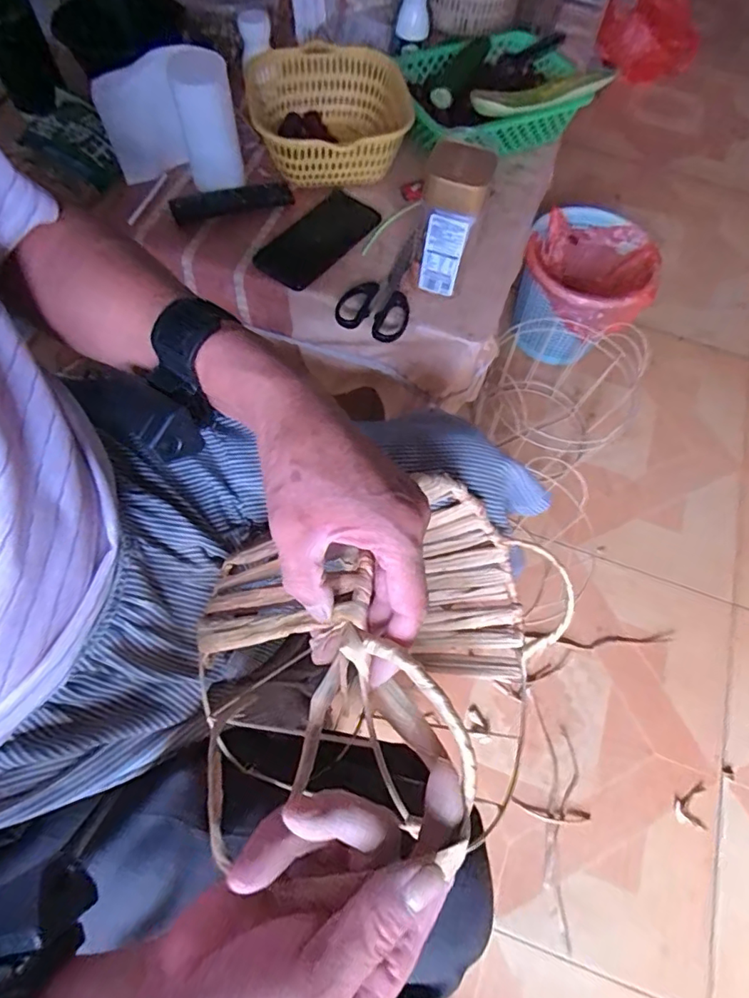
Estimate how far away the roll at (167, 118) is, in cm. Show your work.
Edge pixels: (95, 108), (234, 108)
Real size across the line of sight ≈ 16.4 cm
Size in pixels = 234 − 95 = 139 px
Focal length ≈ 520 px
Distance from the camera = focal length × real size / size in pixels = 520 × 16.4 / 139 = 61.4 cm
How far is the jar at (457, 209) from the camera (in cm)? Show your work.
Edge pixels: (467, 143), (427, 293)
Real size across the line of sight ≈ 16.4 cm
Size in pixels = √((467 − 427)² + (293 − 143)²) = 155 px
Distance from the camera = focal length × real size / size in pixels = 520 × 16.4 / 155 = 55.0 cm
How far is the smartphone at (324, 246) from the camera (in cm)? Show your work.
Edge pixels: (271, 279), (362, 202)
Real size across the line of sight ≈ 14.6 cm
Size in pixels = √((362 − 271)² + (279 − 202)²) = 119 px
Distance from the camera = focal length × real size / size in pixels = 520 × 14.6 / 119 = 63.8 cm
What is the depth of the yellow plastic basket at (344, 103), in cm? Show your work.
Edge pixels: (247, 114), (414, 114)
Real size across the line of sight ≈ 21.7 cm
Size in pixels = 414 − 247 = 167 px
Distance from the camera = focal length × real size / size in pixels = 520 × 21.7 / 167 = 67.6 cm
